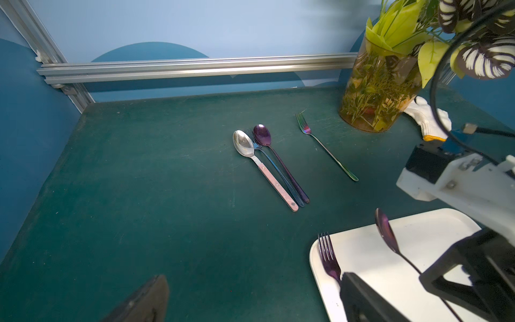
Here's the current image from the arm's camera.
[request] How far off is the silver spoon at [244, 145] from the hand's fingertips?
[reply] 0.302 m
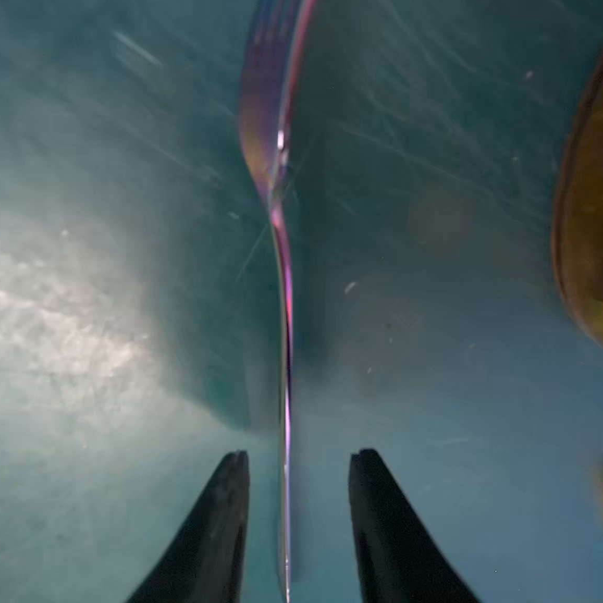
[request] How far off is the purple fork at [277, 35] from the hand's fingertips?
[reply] 0.100 m
